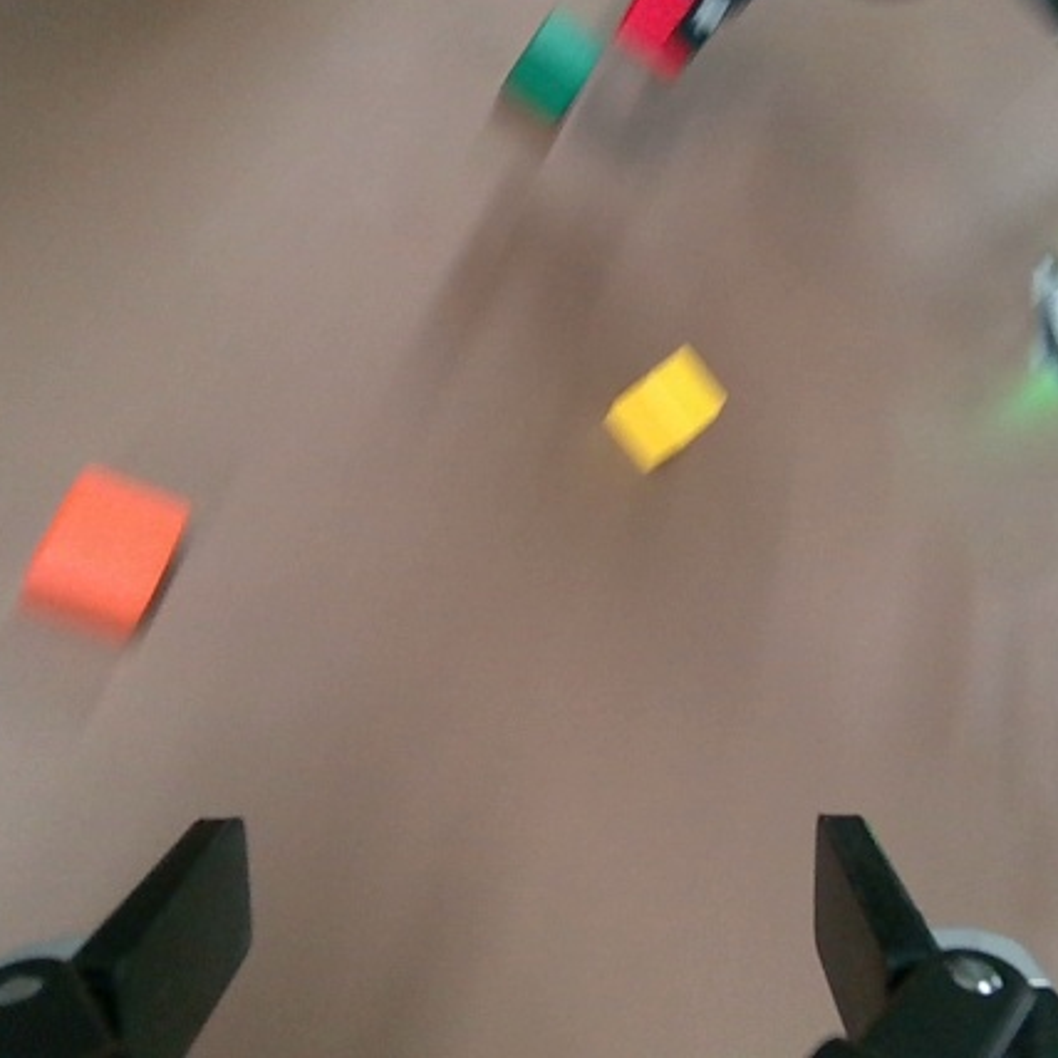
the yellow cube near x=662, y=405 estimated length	3.2 inches
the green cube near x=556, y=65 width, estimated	2.0 inches
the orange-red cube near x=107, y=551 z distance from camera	17.0 inches
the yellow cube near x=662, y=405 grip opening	2.1 inches
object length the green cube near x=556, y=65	3.0 inches
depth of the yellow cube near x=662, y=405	25.6 inches
